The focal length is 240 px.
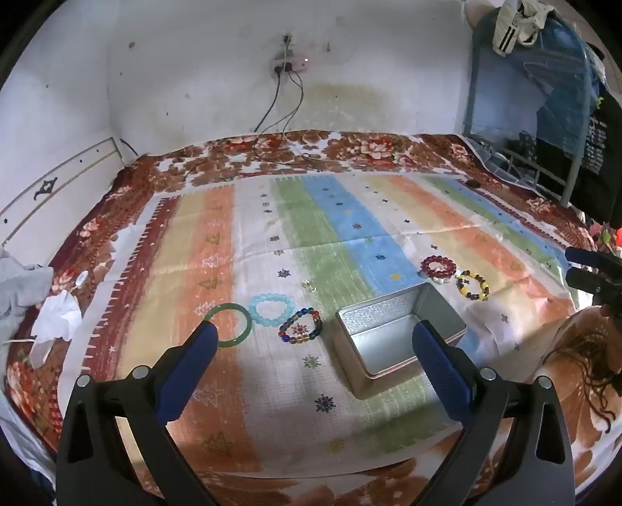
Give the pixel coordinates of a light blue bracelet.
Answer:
(271, 310)

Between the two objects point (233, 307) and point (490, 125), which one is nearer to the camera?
point (233, 307)

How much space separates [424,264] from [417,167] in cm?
78.5

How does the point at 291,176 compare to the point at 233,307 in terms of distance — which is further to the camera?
the point at 291,176

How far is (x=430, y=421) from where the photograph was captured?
21.8 cm

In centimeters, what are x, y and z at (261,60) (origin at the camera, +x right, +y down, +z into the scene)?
(-26.8, -96.8, 86.4)

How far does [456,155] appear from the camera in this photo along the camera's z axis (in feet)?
3.725

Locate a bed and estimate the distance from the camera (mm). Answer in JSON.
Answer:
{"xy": [350, 151], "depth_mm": 1051}

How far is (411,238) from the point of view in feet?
1.735

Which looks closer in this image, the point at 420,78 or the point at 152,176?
the point at 152,176

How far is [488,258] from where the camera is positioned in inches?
18.71

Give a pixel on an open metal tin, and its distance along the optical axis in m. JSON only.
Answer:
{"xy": [373, 322], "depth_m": 0.316}

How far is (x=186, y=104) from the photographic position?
910 mm

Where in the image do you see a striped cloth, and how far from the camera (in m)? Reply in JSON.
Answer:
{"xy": [272, 241], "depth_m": 0.502}

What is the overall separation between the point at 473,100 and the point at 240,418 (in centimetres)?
192.3

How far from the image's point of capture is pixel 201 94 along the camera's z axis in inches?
35.35

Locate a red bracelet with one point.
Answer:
[438,268]

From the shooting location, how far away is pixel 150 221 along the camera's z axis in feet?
1.872

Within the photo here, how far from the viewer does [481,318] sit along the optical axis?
0.329 meters

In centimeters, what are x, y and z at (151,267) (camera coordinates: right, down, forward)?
(-34.5, 2.2, 41.9)

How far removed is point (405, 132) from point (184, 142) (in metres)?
1.276

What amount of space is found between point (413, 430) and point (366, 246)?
36.6cm

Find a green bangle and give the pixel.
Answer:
(233,325)
